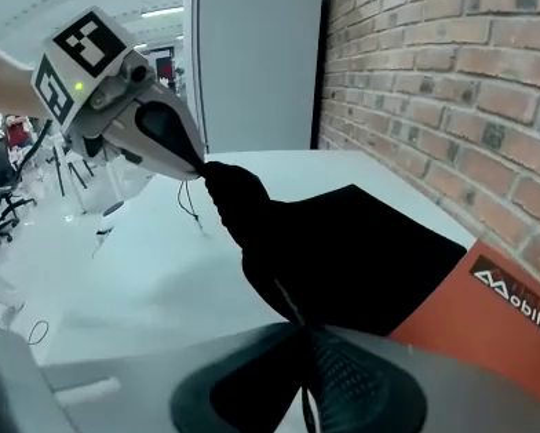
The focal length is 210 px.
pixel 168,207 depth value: 14 in
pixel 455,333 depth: 4 in
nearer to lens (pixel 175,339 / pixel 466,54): pixel 175,339
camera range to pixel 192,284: 9 in
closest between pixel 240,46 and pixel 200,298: pixel 200,298
